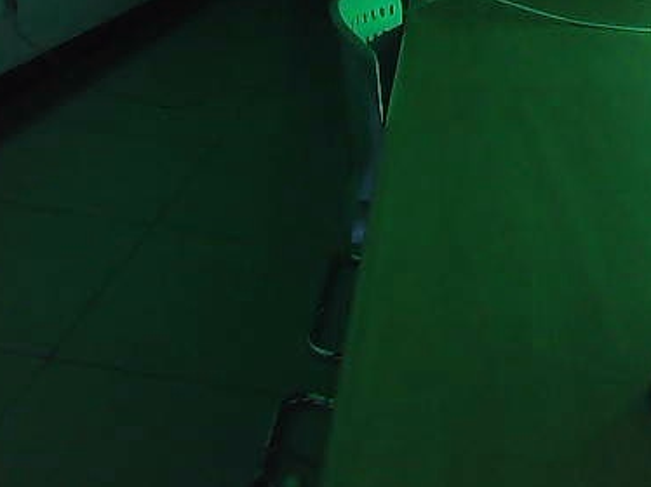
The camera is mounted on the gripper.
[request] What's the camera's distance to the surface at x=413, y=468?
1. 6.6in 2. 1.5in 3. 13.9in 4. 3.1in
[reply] 3
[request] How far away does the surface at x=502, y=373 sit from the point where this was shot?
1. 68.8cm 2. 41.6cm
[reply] 2
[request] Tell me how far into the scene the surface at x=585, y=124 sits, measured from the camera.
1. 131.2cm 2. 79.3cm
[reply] 2
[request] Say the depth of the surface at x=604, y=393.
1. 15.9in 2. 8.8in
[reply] 1
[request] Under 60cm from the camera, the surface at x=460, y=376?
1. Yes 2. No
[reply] 1
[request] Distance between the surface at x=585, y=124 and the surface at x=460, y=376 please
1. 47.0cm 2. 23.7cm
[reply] 1
